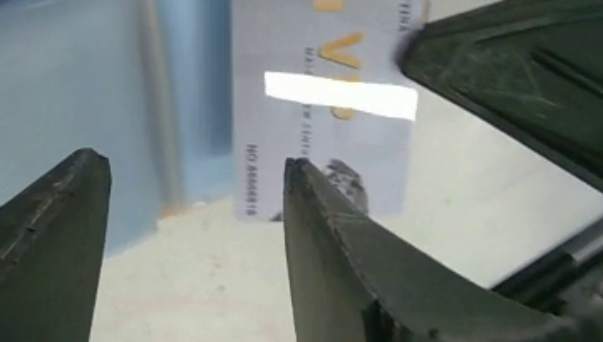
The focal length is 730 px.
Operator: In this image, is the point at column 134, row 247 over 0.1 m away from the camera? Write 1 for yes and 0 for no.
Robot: 1
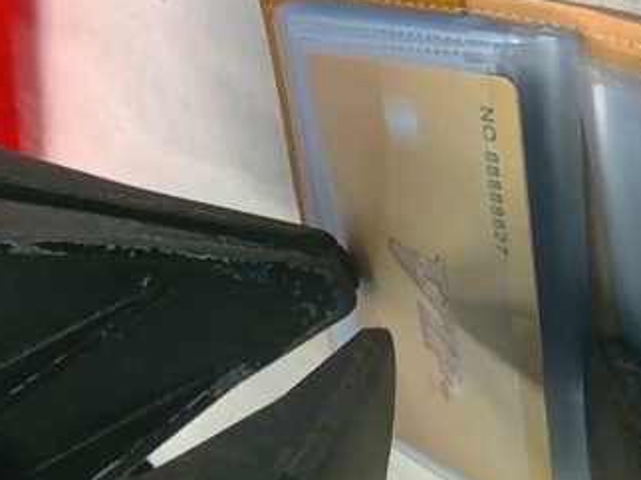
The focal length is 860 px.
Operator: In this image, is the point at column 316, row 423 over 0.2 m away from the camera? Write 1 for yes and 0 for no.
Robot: 0
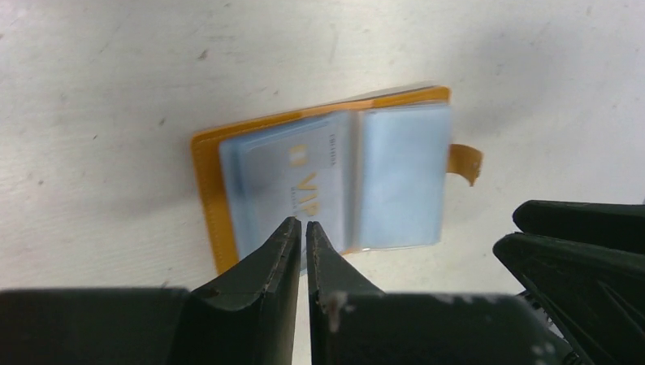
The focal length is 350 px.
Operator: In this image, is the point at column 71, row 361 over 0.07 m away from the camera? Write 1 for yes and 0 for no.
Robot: 0
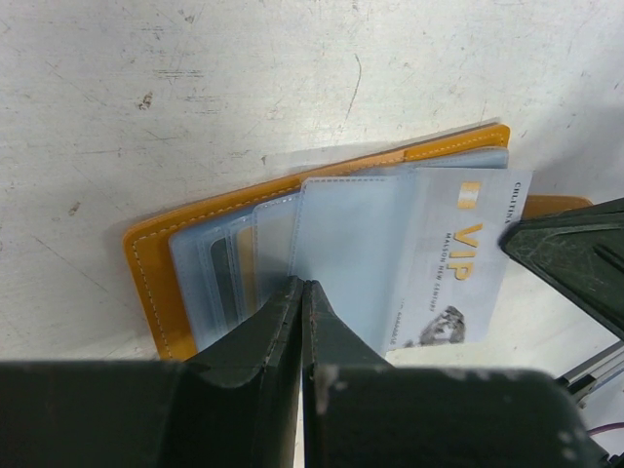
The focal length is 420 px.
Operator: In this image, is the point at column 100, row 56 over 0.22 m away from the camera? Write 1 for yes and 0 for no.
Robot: 0
